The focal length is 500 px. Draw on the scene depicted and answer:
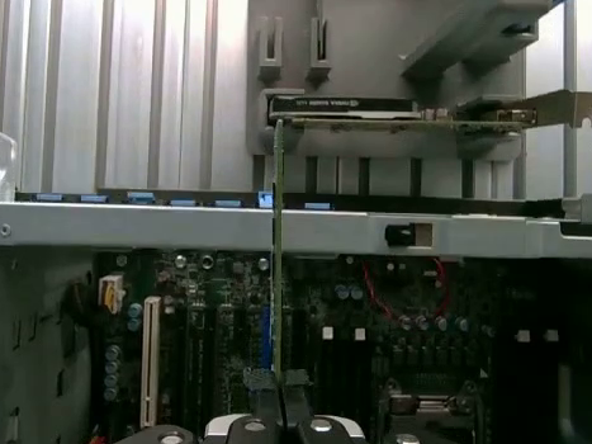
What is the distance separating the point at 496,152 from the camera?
1.280 feet

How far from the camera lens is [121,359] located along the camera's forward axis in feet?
1.127

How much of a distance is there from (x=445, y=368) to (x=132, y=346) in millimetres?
221

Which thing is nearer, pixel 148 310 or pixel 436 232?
pixel 436 232

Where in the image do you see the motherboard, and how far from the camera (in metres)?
(228, 320), 0.352 metres

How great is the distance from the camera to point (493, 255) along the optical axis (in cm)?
21.5

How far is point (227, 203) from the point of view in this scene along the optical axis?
0.350m

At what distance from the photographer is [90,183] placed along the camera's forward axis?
359 millimetres

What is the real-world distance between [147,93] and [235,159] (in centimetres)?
8.3

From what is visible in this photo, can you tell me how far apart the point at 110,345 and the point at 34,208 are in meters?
0.175

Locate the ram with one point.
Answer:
[278, 269]

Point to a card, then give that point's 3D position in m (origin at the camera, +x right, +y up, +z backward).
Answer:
[406,116], at (0.065, 0.064, -0.303)

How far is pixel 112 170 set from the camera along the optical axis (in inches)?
14.22

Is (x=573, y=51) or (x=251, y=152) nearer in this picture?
(x=251, y=152)

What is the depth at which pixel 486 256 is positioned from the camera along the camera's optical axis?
0.215m

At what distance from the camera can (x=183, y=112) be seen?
36.7 centimetres

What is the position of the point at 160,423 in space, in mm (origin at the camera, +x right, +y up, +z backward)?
(-95, -140, -346)

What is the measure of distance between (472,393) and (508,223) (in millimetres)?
197

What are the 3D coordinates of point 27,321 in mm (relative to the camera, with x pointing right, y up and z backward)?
(-131, -49, -235)

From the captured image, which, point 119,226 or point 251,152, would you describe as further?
point 251,152
